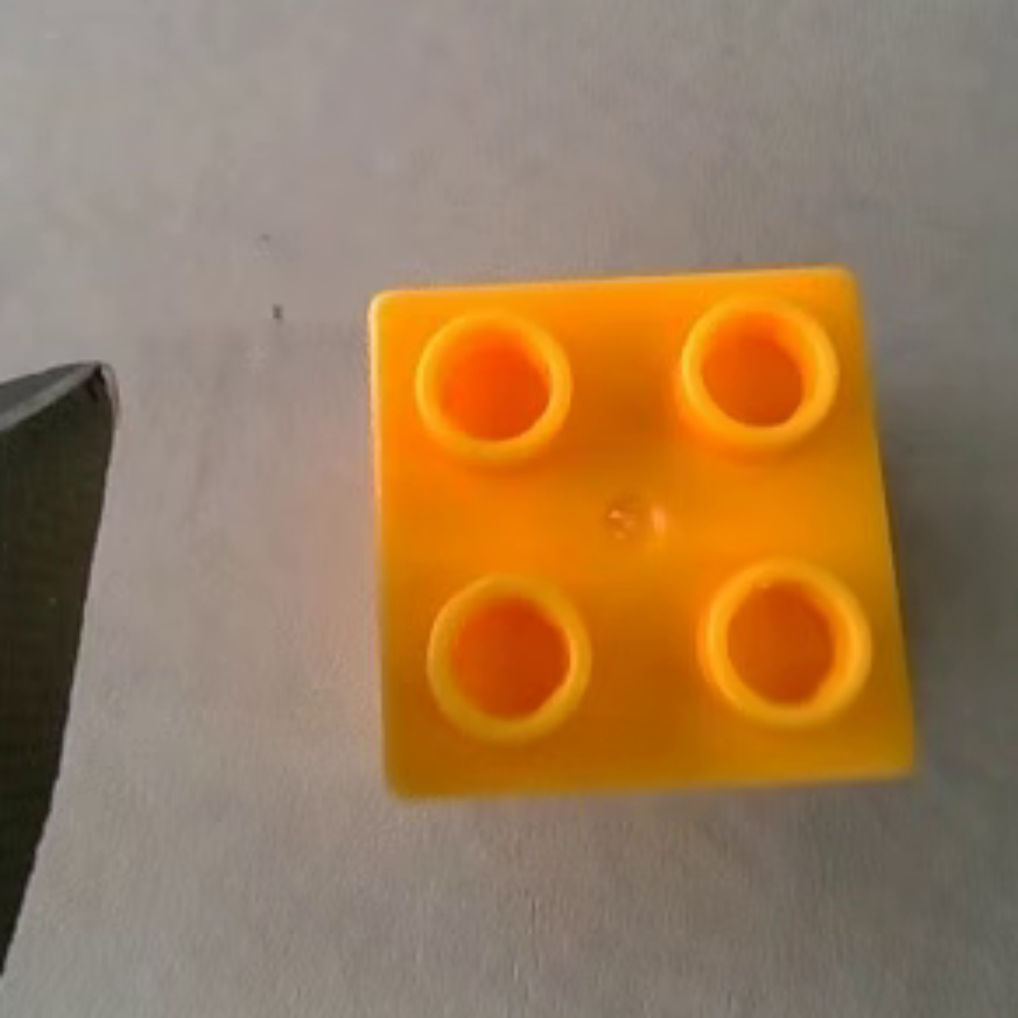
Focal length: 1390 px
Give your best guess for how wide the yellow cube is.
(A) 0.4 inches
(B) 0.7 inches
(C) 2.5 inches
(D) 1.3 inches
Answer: (D) 1.3 inches
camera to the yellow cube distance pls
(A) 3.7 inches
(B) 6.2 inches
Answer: (A) 3.7 inches
